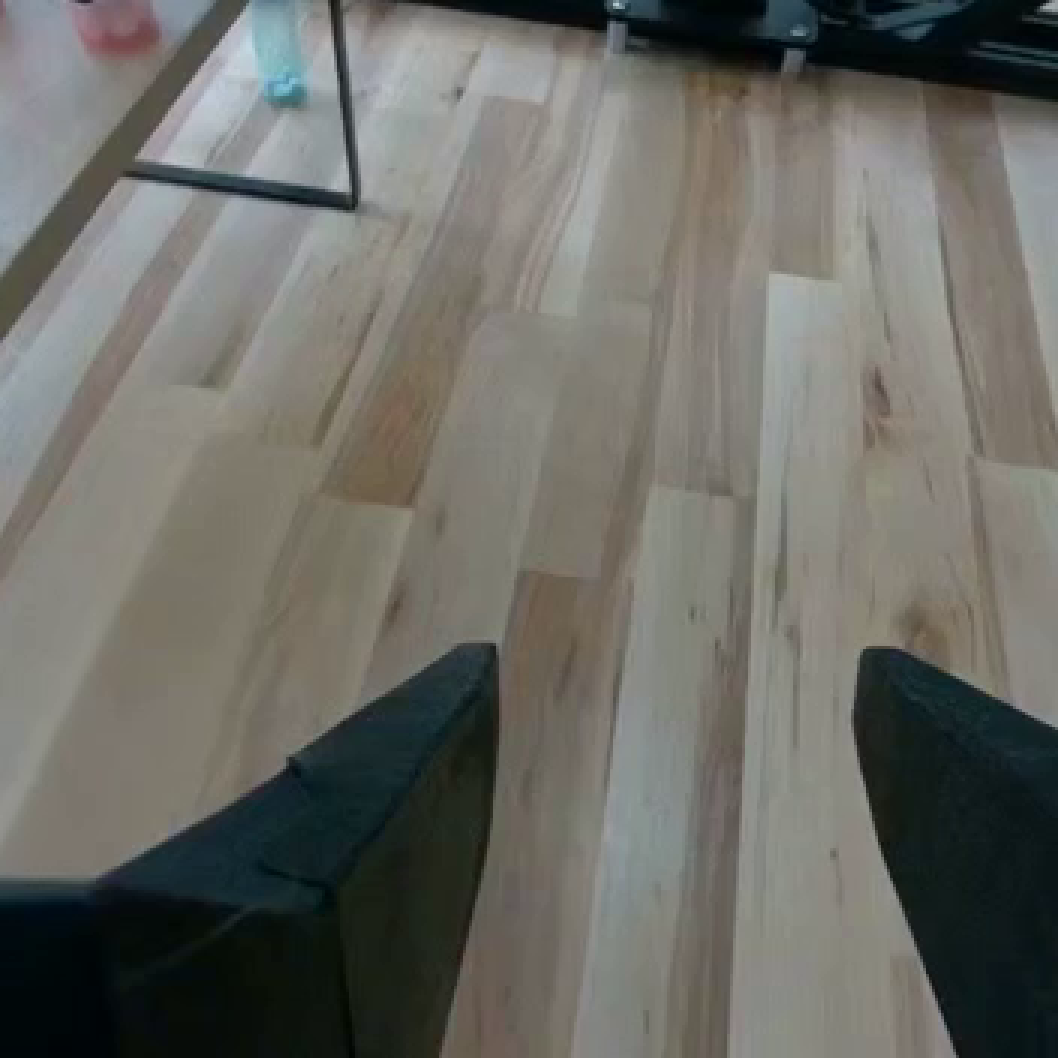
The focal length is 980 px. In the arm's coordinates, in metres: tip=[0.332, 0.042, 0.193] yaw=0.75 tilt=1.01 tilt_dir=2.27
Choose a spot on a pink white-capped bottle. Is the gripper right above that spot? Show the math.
Pink white-capped bottle: pixel (115, 22)
Going straight down, the gripper lands at: (589, 1046)
Error right in the picture ≈ -0.154 m
Error up in the picture ≈ 0.244 m
Picture right, in the arm's axes = (cos(yaw), sin(yaw)) = (cos(0.75), sin(0.75)) = (0.732, 0.682)
Picture up, in the arm's axes = (-sin(yaw), cos(yaw)) = (-0.682, 0.732)
Move = error right × picture right + error up × picture up = -0.154 × (0.732, 0.682) + 0.244 × (-0.682, 0.732) = (-0.279, 0.074) m
Target = tip + move = (0.332, 0.042) + (-0.279, 0.074) = (0.053, 0.116) m
Length of the move = √((-0.279)² + 0.074²) = 0.289 m
Lined up (within 0.02 m)? 0.289 ≥ 0.02, so no
